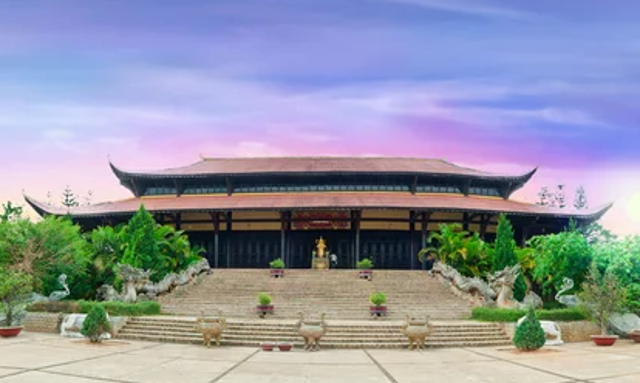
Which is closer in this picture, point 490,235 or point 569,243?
point 569,243

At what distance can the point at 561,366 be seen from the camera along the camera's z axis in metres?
15.9

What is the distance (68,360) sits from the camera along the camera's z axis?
53.8 ft

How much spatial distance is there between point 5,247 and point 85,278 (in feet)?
15.4

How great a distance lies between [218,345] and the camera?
67.4ft

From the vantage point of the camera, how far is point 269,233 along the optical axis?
4136 cm

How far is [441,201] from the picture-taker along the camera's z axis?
39188 mm

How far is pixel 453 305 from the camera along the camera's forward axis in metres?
28.4

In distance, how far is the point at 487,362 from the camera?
55.8ft

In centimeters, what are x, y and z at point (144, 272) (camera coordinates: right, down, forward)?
(-803, 371, 2801)

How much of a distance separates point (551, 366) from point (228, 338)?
10.5m

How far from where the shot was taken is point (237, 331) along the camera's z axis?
2175 centimetres

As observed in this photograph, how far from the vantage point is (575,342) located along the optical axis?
895 inches

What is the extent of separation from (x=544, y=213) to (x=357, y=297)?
1602 centimetres

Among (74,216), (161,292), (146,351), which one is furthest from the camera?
(74,216)

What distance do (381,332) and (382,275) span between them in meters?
13.0

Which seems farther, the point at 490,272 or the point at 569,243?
the point at 490,272

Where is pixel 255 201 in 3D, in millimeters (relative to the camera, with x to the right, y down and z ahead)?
(-4177, 654, 39720)

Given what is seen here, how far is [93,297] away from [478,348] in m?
18.1

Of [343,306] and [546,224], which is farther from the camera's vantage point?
[546,224]

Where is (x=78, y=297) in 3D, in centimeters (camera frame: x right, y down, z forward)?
(-1128, 494, 2859)

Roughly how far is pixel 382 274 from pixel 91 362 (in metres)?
20.8

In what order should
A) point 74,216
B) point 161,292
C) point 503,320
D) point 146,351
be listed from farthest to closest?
1. point 74,216
2. point 161,292
3. point 503,320
4. point 146,351
